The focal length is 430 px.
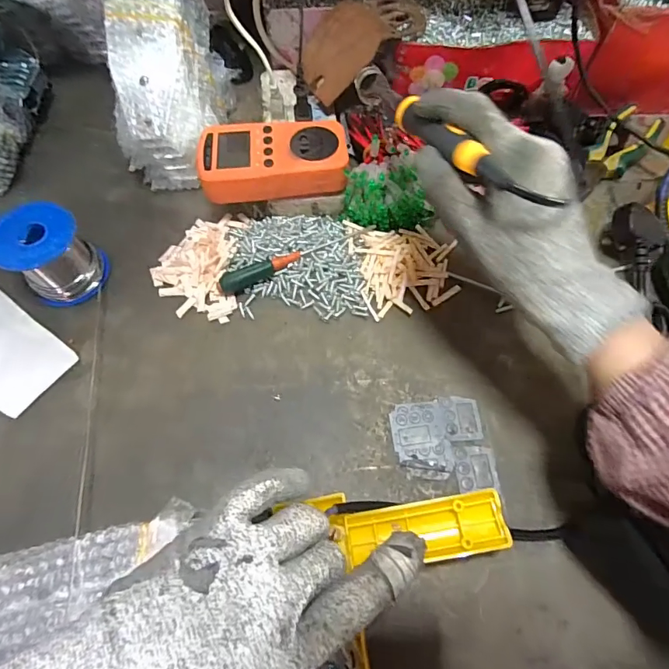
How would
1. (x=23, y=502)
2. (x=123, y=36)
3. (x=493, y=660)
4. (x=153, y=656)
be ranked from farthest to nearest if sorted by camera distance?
(x=123, y=36)
(x=23, y=502)
(x=493, y=660)
(x=153, y=656)

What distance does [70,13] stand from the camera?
1.474 ft

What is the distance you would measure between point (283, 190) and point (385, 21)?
207mm

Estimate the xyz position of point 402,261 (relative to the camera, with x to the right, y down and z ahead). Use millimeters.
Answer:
(62, -67, 384)

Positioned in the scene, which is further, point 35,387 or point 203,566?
point 35,387

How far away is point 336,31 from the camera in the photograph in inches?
16.12

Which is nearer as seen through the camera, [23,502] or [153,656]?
[153,656]

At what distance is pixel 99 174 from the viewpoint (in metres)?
0.446

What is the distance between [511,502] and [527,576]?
45 mm

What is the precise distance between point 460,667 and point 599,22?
1.827 ft

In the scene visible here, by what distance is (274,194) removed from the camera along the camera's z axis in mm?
376

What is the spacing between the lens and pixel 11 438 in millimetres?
332

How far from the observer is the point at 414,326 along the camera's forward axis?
1.217ft

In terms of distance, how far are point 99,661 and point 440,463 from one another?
0.731ft

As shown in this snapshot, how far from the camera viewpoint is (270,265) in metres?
0.379

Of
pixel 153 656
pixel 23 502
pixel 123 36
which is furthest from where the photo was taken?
pixel 123 36

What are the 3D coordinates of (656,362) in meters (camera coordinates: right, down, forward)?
(0.160, 0.013, 0.213)

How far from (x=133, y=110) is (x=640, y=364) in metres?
0.414

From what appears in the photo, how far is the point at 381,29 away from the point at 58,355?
0.406 metres

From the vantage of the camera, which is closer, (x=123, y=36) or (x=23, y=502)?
(x=23, y=502)

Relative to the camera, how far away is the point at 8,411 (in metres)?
0.339

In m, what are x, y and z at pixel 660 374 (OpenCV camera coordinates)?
(0.161, 0.019, 0.210)

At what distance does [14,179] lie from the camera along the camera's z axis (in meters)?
0.435
